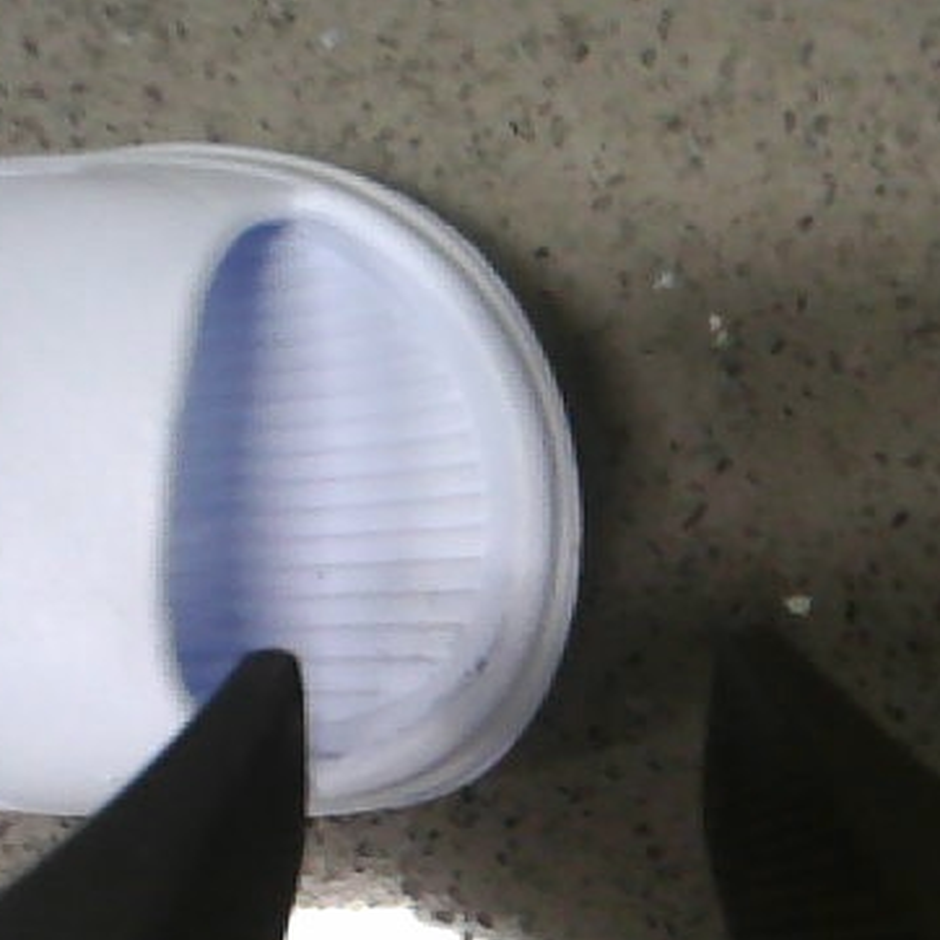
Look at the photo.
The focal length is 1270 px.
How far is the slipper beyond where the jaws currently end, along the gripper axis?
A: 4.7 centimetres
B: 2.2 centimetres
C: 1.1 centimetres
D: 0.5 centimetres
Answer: A
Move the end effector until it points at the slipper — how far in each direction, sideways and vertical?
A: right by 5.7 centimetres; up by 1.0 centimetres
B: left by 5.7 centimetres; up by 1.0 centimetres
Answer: B
